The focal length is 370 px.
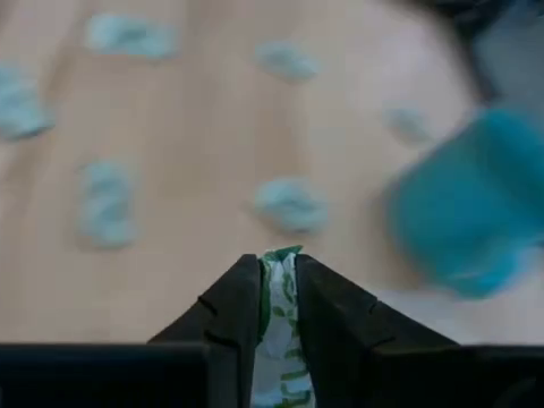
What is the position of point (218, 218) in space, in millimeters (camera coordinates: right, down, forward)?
(-36, 9, 240)

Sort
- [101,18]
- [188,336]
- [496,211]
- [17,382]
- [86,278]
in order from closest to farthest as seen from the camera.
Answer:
1. [17,382]
2. [188,336]
3. [86,278]
4. [496,211]
5. [101,18]

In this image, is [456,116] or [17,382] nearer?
[17,382]

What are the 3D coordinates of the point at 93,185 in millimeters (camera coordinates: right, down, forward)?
(-106, -11, 207)

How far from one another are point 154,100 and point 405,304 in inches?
9.46

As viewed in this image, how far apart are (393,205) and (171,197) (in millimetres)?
179

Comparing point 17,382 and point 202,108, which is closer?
point 17,382

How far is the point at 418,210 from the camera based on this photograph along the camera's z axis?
11.23 inches

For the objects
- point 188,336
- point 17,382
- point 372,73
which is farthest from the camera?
point 372,73

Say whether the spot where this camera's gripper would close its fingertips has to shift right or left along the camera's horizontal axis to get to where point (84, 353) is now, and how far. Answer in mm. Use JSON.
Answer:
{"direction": "left", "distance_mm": 18}

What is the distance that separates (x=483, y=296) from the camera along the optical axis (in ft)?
0.797

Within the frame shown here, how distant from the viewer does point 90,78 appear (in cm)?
24.6

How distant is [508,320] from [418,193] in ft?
0.487

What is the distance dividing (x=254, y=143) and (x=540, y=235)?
19.7cm

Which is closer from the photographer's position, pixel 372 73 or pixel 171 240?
pixel 171 240

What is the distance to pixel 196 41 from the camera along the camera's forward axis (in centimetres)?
32.1

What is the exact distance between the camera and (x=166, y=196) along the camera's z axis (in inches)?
9.02

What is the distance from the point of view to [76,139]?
0.716 feet

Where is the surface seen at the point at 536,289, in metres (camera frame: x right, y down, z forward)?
(0.253, 0.083, 0.375)

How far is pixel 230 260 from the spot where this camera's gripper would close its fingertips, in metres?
0.124

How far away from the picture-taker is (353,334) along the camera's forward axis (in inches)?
2.52

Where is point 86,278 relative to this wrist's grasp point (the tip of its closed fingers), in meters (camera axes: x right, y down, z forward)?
(-0.097, 0.020, 0.073)

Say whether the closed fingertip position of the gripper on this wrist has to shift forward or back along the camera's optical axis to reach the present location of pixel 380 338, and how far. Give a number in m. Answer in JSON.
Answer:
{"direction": "back", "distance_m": 0.049}

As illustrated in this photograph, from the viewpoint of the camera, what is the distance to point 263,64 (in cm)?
35.1

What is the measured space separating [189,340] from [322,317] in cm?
3.4

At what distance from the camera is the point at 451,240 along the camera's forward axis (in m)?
0.269

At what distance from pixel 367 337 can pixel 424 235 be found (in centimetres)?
24.2
